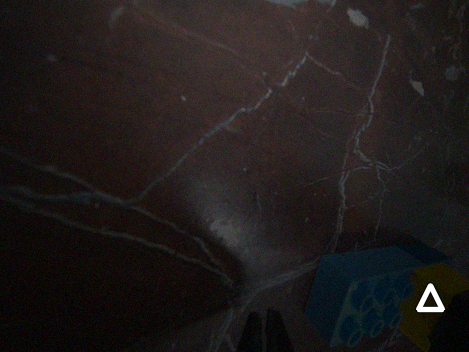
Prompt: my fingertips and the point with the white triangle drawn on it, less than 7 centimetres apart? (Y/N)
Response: N.

